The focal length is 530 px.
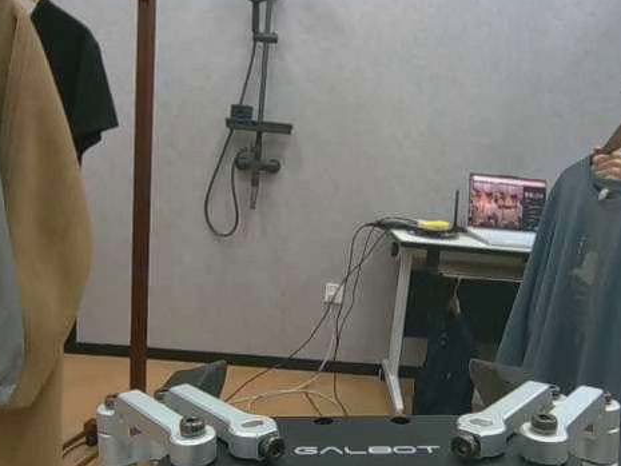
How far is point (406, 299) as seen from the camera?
2.163 meters

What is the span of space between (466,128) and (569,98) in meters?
0.472

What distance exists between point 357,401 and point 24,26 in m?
1.835

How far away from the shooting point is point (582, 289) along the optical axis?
1065 millimetres

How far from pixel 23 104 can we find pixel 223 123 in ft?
4.934

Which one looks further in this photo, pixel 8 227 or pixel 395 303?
pixel 395 303

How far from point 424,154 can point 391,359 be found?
906mm

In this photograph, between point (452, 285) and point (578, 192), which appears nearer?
point (578, 192)

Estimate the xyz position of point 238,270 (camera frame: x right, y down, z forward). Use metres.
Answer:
(-0.323, 0.171, 2.395)

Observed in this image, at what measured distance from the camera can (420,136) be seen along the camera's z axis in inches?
91.30

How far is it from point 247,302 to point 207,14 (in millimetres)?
1254

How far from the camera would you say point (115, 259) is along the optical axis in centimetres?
238.0

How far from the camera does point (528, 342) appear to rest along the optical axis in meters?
1.217

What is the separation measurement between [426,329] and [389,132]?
2.831ft

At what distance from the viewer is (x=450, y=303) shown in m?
1.901

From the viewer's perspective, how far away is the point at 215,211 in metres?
2.354

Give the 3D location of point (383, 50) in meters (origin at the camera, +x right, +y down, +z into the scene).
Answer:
(0.315, -0.778, 2.264)

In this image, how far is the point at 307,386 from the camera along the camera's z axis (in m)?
2.302

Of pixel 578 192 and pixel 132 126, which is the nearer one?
pixel 578 192

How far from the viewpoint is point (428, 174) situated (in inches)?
92.23

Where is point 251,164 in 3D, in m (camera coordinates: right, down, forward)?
(-0.248, -0.288, 2.267)
